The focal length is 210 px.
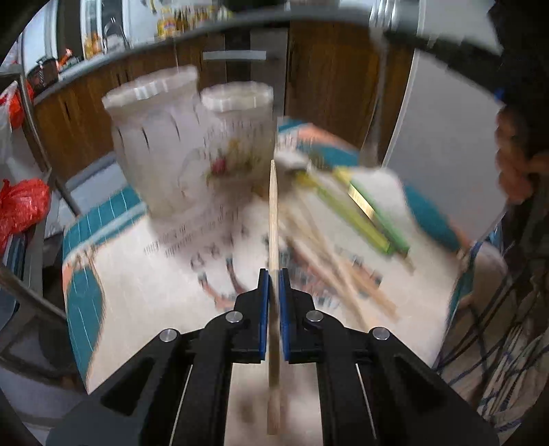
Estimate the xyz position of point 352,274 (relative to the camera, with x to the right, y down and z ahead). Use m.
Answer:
(0.066, 0.041, 0.163)

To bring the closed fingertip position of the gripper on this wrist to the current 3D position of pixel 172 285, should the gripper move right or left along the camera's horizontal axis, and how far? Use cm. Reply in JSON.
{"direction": "left", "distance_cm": 8.0}

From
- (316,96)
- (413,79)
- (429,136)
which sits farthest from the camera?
(316,96)

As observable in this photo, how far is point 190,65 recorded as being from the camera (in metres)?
0.95

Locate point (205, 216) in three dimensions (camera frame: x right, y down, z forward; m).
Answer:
(-0.066, -0.008, 0.200)

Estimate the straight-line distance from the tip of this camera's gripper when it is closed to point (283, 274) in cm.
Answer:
2.0

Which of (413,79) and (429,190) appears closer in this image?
(413,79)

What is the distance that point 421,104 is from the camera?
27.7cm

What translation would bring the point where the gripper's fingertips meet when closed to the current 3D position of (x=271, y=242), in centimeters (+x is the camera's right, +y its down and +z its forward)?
(0.0, -2.3, 1.3)

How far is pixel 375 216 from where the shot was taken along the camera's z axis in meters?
0.20

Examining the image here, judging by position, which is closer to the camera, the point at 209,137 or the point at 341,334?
the point at 341,334

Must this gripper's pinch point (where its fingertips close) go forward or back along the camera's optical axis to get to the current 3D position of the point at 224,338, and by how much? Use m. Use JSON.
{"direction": "back", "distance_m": 0.064}

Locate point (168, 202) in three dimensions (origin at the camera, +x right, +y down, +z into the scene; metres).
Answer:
(-0.090, -0.020, 0.168)

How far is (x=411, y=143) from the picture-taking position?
1.118 feet

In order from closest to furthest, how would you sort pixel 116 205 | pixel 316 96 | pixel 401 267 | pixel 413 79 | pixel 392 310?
pixel 392 310 → pixel 401 267 → pixel 116 205 → pixel 413 79 → pixel 316 96

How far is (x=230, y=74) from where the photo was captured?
774mm

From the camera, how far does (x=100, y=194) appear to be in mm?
980

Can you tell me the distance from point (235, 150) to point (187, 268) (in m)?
0.11

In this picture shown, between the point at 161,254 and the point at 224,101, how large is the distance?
0.479 ft

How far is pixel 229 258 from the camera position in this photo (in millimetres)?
171

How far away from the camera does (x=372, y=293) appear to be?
0.15 m

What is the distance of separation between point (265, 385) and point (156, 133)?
18.3 centimetres

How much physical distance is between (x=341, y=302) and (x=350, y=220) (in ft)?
0.28

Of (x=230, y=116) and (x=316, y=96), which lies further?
(x=316, y=96)

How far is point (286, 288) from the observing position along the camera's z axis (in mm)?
99

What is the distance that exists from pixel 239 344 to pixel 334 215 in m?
0.17

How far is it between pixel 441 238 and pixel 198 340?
257 millimetres
